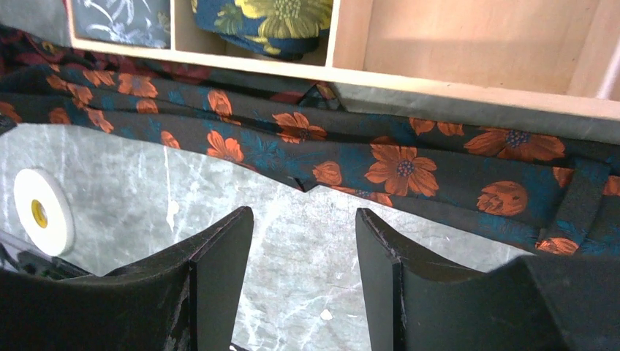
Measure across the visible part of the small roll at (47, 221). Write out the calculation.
Real span ≈ 11.9 cm
Edges: (29, 169), (58, 254)
Apparent span = √((58 − 29)² + (254 − 169)²) = 90 px
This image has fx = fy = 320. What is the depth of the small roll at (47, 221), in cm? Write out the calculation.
Distance = focal length × real span / apparent span = 320 × 11.9 / 90 = 42.3 cm
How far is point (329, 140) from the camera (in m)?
0.205
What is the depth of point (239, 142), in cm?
23.1
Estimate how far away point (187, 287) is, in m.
0.076
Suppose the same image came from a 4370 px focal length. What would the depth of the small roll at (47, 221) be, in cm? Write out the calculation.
Distance = focal length × real span / apparent span = 4370 × 11.9 / 90 = 577.8 cm
